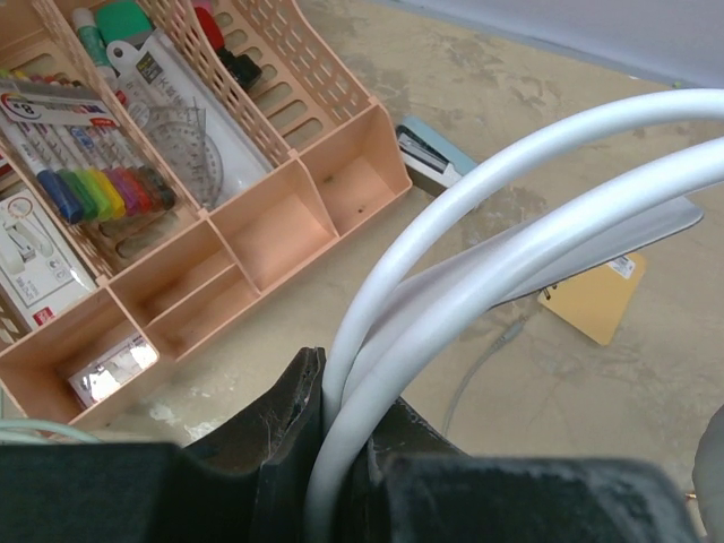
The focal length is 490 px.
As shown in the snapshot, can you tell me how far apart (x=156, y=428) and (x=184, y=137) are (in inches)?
9.62

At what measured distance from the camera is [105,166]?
387mm

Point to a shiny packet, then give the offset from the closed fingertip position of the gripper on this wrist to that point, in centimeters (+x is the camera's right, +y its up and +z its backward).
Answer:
[112, 369], offset (-18.8, -5.0, -22.9)

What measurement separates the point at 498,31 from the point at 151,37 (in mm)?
359

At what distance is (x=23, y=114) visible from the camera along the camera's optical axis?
352 mm

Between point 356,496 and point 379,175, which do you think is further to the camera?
point 379,175

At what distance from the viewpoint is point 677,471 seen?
1.459 feet

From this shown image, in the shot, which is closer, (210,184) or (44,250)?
(44,250)

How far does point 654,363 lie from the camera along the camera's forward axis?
46.7 centimetres

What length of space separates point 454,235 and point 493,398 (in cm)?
15.5

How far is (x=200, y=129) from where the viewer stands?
42.0 cm

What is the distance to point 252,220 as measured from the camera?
408 millimetres

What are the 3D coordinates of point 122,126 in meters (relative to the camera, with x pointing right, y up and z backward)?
(-0.207, 0.125, -0.420)

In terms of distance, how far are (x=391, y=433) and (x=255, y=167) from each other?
1.181 ft

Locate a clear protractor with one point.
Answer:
(181, 141)

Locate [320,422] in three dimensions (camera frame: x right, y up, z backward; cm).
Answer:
(-0.9, -3.2, -10.3)

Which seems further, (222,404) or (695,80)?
(695,80)

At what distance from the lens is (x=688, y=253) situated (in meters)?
0.503

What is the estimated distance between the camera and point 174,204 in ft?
1.384
